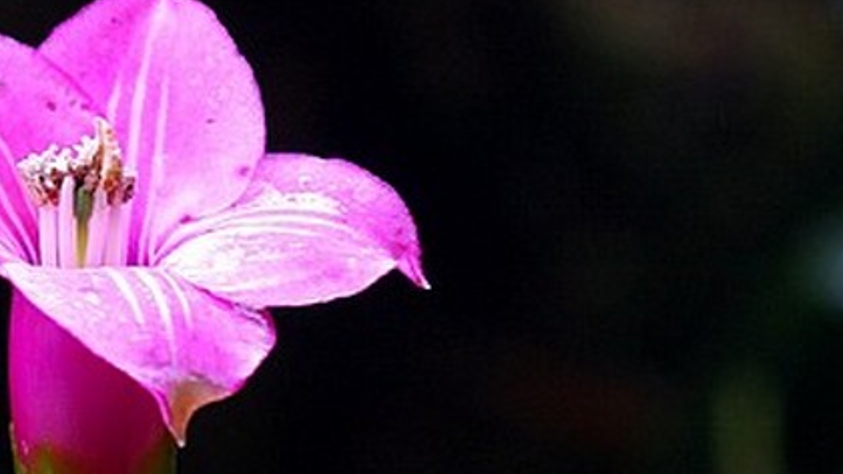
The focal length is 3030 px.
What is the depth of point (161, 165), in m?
0.322
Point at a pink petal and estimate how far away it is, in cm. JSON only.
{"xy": [167, 103], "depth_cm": 32.4}
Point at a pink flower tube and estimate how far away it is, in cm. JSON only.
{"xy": [111, 290], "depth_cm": 27.9}
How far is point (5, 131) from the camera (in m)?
0.319
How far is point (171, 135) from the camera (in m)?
0.323
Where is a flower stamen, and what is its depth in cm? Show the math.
Location: (81, 197)
Endpoints: (81, 139), (85, 266)
Span in the image = √((85 - 81)² + (266 - 139)²) = 127 px
Real span ≈ 1.3 cm
Depth = focal length × real span / span in the image = 3030 × 1.3 / 127 = 31.0 cm
